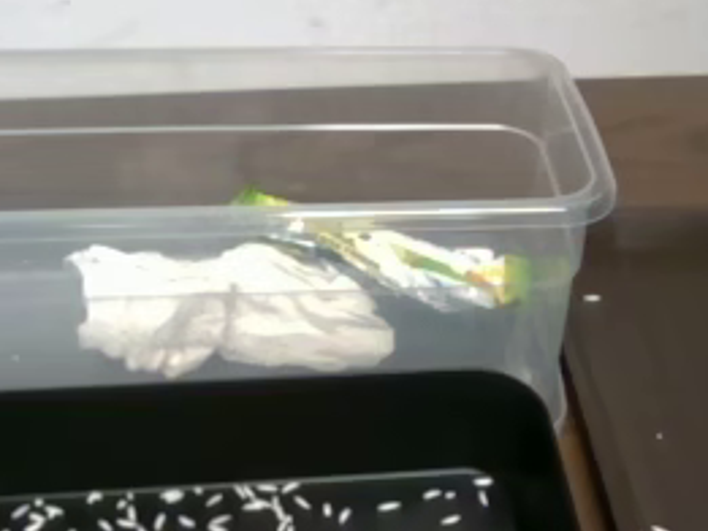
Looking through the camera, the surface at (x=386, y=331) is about 29.4 cm away.
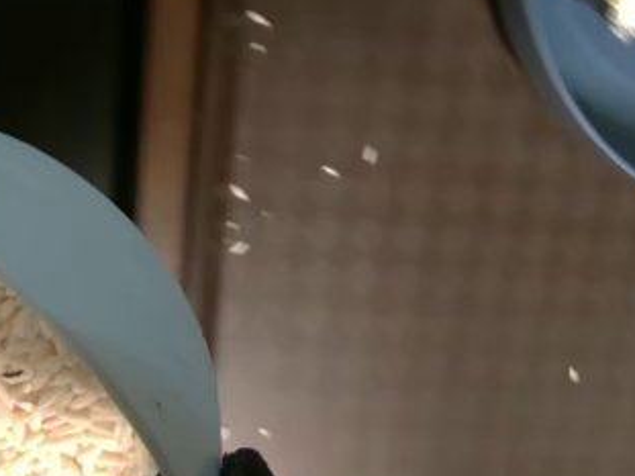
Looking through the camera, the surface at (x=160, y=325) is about 9.8 cm away.
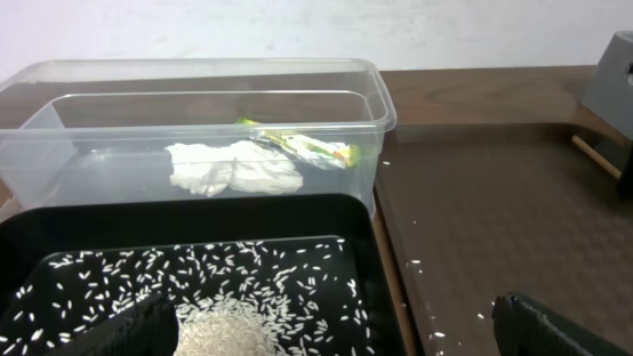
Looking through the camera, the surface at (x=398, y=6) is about 55.4 cm away.
